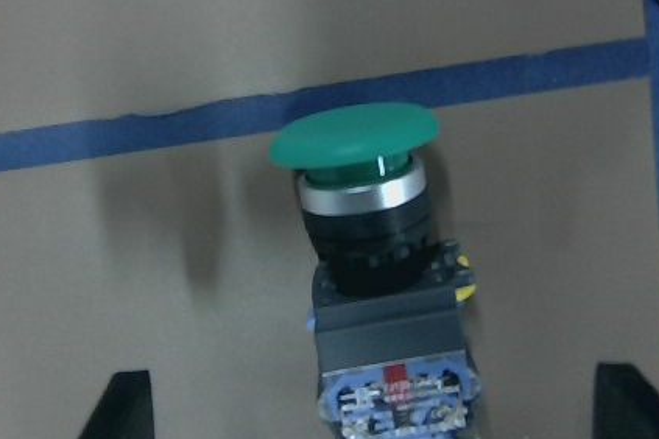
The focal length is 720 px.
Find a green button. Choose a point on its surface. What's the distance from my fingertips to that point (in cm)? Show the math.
Where the fingertips would meet: at (367, 383), depth ≈ 16.0 cm
Green button: at (363, 140), depth ≈ 15.0 cm
Ahead = object depth − fingertip depth = 15.0 − 16.0 = -1.0 cm
Right of the fingertips ≈ -0.2 cm
Down from the fingertips ≈ -5.4 cm
Total distance = √(ahead² + right² + down²) = √((-1.0)² + (-0.2)² + (-5.4)²) = 5.5 cm
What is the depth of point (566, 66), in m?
0.18
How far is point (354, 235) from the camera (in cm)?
15.7
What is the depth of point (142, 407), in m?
0.14
